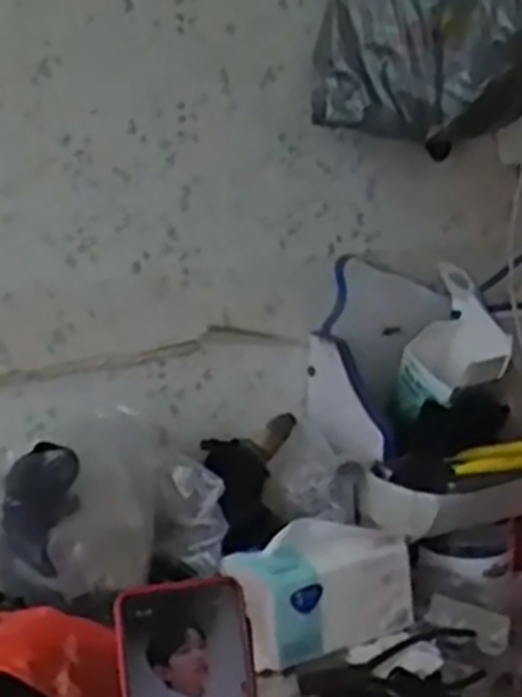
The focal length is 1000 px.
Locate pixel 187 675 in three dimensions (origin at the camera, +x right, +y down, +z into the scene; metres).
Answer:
(-0.043, 0.193, 0.587)

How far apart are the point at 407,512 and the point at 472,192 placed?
0.407 metres

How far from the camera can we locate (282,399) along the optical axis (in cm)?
104.5

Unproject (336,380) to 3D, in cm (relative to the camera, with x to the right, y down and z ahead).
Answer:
(7.8, 3.3, 102.0)

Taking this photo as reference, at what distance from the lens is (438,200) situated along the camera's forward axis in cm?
109.3

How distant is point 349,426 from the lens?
1.005 m

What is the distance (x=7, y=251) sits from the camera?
85.8 centimetres

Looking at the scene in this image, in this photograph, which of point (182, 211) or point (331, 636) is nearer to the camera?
point (331, 636)

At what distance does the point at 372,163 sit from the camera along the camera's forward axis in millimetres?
1053

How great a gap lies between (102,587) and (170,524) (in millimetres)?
82

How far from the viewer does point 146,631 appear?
59.4cm

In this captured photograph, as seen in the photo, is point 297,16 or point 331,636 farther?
point 297,16

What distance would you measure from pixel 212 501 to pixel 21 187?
1.015 ft

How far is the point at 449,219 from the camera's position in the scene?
1.109 meters

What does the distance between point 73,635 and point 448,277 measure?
2.016 ft

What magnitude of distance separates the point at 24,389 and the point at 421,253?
451 millimetres

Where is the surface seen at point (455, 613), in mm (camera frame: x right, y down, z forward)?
(171, 233, 862)

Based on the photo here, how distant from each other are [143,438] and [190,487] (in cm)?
6.1

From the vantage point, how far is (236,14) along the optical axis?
91.4 cm

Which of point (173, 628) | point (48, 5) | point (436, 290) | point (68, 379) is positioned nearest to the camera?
point (173, 628)

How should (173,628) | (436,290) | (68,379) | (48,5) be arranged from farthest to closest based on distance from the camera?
(436,290), (68,379), (48,5), (173,628)

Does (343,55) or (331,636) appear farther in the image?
(343,55)

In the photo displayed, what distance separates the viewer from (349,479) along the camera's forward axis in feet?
3.240
